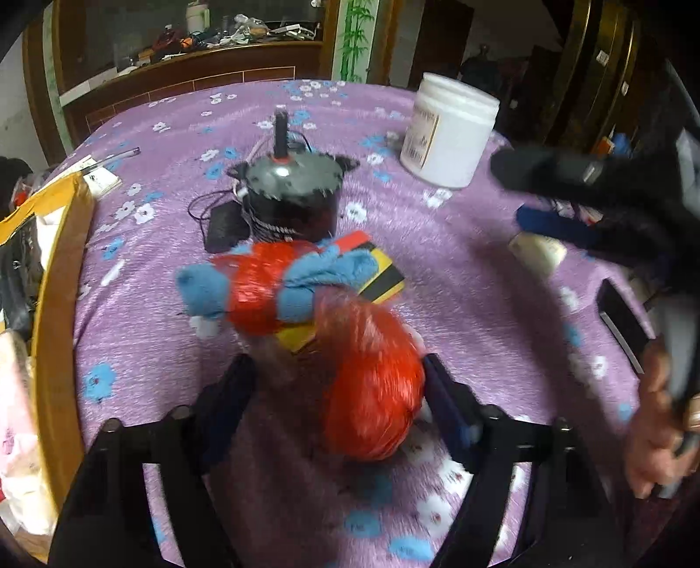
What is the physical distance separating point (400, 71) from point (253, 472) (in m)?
5.193

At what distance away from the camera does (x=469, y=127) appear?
192mm

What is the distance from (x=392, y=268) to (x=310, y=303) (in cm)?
6.3

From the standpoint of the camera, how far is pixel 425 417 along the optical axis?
12.1 centimetres

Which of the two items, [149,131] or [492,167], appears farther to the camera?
[149,131]

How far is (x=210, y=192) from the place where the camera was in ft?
0.667

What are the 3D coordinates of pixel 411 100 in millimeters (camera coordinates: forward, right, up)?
(453, 157, 393)

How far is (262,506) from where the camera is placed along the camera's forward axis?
8.7 centimetres

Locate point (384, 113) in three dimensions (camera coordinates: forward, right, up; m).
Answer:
(0.378, 0.080, 0.289)

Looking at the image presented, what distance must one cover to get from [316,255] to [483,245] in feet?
0.528

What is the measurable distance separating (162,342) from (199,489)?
108 mm

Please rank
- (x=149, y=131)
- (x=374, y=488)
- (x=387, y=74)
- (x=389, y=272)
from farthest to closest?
(x=387, y=74), (x=149, y=131), (x=389, y=272), (x=374, y=488)

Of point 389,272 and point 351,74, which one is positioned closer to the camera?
point 389,272

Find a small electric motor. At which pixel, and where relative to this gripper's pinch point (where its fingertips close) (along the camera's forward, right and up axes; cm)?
(293, 196), offset (-0.1, -2.1, 8.0)

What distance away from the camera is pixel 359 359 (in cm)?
9.5

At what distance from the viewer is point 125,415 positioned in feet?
0.327

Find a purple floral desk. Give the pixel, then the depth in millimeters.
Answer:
(460, 271), 183 millimeters

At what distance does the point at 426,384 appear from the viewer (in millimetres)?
97

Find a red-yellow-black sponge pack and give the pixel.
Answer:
(380,275)

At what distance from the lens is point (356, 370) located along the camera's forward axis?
0.305ft
